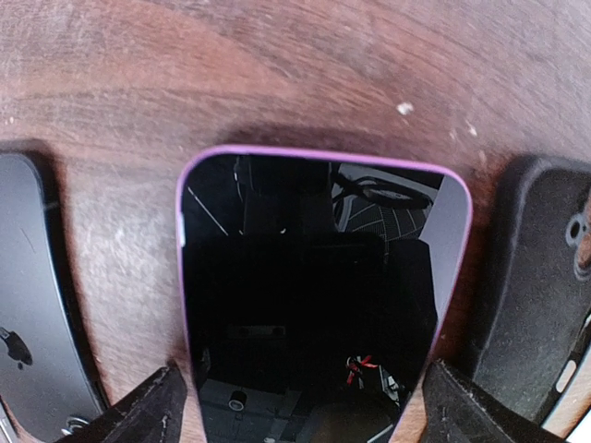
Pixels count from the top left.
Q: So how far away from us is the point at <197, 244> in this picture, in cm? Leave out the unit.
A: 7.6
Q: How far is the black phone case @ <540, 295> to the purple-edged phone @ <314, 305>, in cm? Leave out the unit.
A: 7.9
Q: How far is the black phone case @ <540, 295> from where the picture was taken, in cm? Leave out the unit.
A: 8.3
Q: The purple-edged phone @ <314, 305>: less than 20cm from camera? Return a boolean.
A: true
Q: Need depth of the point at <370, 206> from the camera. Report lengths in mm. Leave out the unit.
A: 76
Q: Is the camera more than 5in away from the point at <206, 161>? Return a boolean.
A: false
